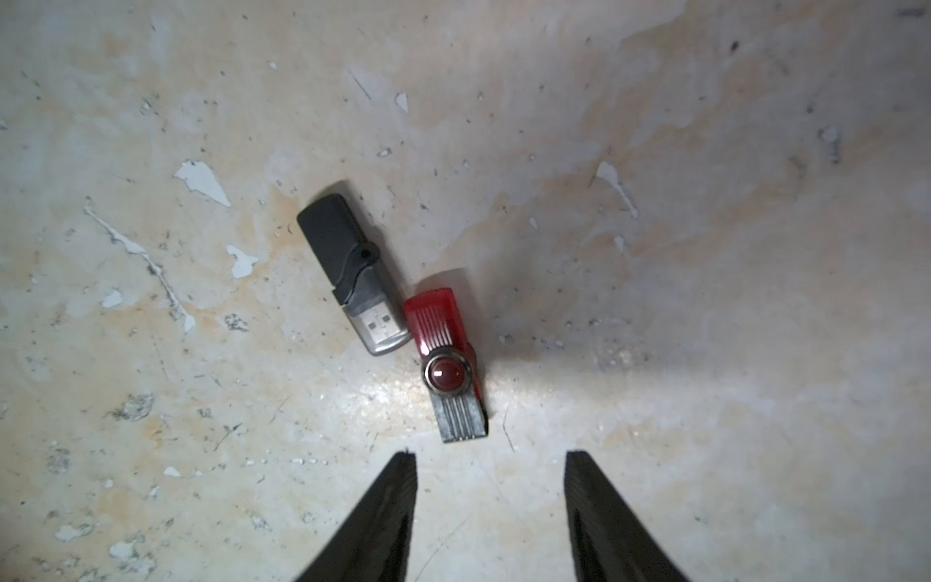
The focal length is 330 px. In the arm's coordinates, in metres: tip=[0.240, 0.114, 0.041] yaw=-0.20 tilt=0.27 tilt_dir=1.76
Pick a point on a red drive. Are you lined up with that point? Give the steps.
Red drive: at (431, 312)
Going straight down, the gripper lands at: (496, 404)
Error right in the image ≈ -0.023 m
Error up in the image ≈ 0.037 m
Image right, in the arm's axes = (cos(yaw), sin(yaw)) = (cos(-0.20), sin(-0.20)) = (0.980, -0.199)
Image up, in the arm's axes = (-sin(yaw), cos(yaw)) = (0.199, 0.980)
Move = error right × image right + error up × image up = -0.023 × (0.980, -0.199) + 0.037 × (0.199, 0.980) = (-0.015, 0.041) m
Target = tip + move = (0.240, 0.114) + (-0.015, 0.041) = (0.225, 0.155) m
Length of the move = √((-0.015)² + 0.041²) = 0.044 m
Lined up (within 0.02 m)? 0.044 ≥ 0.02, so no
